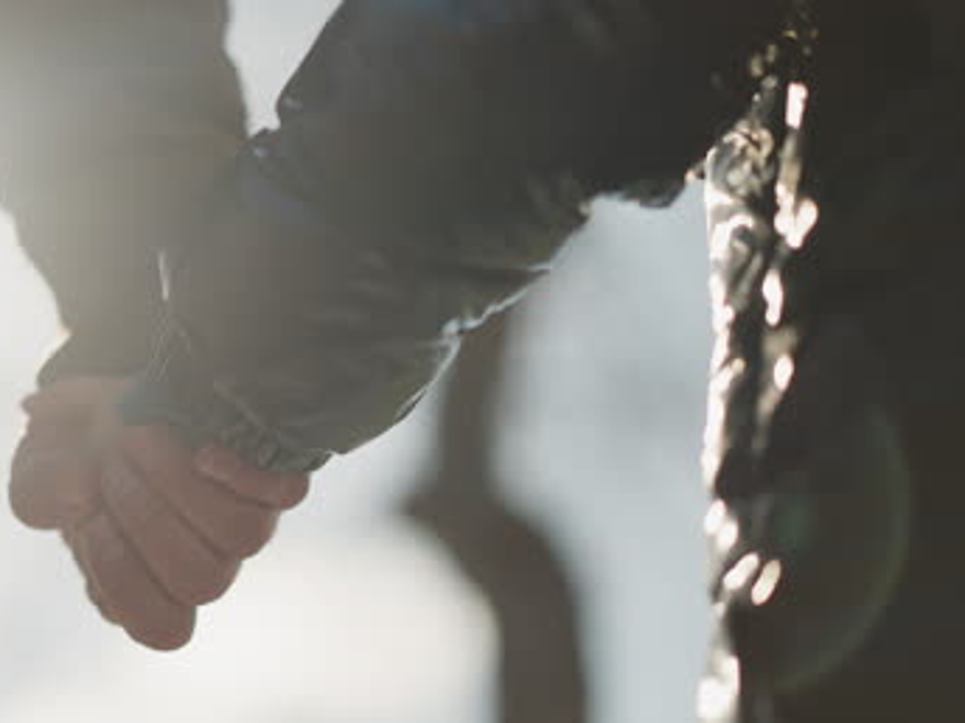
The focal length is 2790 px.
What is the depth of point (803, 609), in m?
0.973
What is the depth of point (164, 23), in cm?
164.7
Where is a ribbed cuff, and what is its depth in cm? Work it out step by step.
Position in the image: (206, 410)
Edges: (144, 374), (315, 469)
Apparent span = sqrt((315 - 144)**2 + (469 - 374)**2) = 196 px
Real span ~ 8.5 cm
Distance = focal length * real span / apparent span = 2790 * 8.5 / 196 = 121.0 cm
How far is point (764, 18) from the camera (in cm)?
103.2
